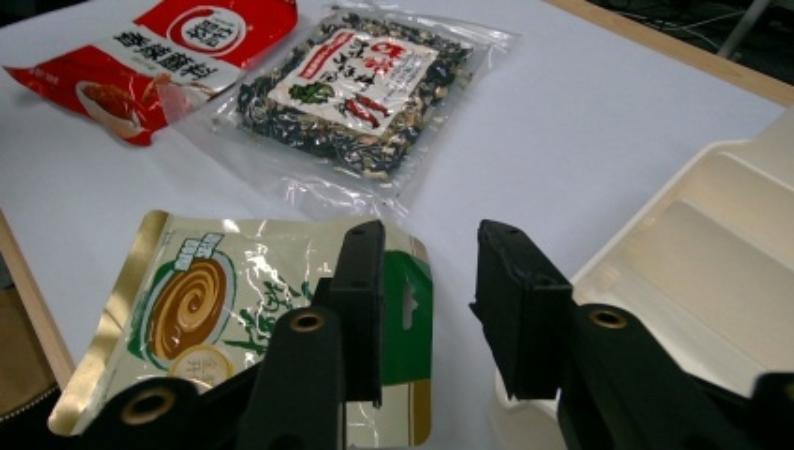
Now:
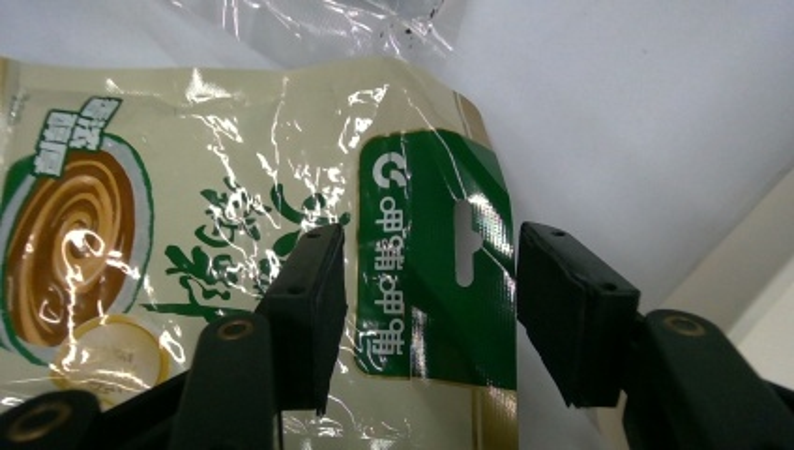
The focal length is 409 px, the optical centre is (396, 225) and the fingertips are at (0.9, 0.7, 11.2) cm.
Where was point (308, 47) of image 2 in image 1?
[329, 211]
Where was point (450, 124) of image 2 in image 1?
[404, 249]
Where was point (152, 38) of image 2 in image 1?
[243, 205]
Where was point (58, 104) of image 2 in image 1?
[190, 235]
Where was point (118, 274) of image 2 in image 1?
[212, 323]
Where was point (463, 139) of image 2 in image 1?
[410, 256]
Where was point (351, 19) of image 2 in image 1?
[354, 197]
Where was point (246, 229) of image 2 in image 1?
[285, 304]
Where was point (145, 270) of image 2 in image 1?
[227, 322]
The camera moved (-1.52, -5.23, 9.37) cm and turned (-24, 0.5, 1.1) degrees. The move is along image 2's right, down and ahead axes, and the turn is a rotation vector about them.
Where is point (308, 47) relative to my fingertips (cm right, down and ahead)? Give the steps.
Same point in image 1: (329, 211)
Lens distortion: small
With the camera's turn undone = (329, 211) rotated by (24, -0.5, -1.1) degrees = (316, 27)
Shift in y = 27 - 47 = -20 px
Pixels from centre = 27 - 225 = -198 px
Depth = (focal length · move down - pixels from centre · move ahead) / shift = (409 · (-5.23) - (-198) · 9.37) / (-20) = (-2139.07 - (-1855.26)) / (-20) = -283.81 / (-20) = 14.2 cm
Right of the camera = (x - centre x) · depth / focal length = (308 - 396) · 14.2 / 409 = -3.1 cm
Down from the camera = (y - centre y) · depth / focal length = (47 - 225) · 14.2 / 409 = -6.2 cm
Offset = (right, down, depth) - fingertips = (-3.1, -6.2, 14.2) - (0.9, 0.7, 11.2) = (-4.0, -6.9, 3.0) cm
Between the fingers? no
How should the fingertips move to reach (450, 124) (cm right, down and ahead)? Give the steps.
Same point in image 1: (404, 249)
Lens distortion: small
With the camera's turn undone = (404, 249) rotated by (24, -0.5, -1.1) degrees = (400, 71)
Shift in y = 71 - 124 = -53 px
Pixels from centre = 71 - 225 = -154 px
Depth = (focal length · move down - pixels from centre · move ahead) / shift = (409 · (-5.23) - (-154) · 9.37) / (-53) = (-2139.07 - (-1442.98)) / (-53) = -696.09 / (-53) = 13.1 cm
Right of the camera = (x - centre x) · depth / focal length = (450 - 396) · 13.1 / 409 = 1.7 cm
Down from the camera = (y - centre y) · depth / focal length = (124 - 225) · 13.1 / 409 = -3.2 cm
Offset = (right, down, depth) - fingertips = (1.7, -3.2, 13.1) - (0.9, 0.7, 11.2) = (0.8, -3.9, 1.9) cm
Between the fingers? no
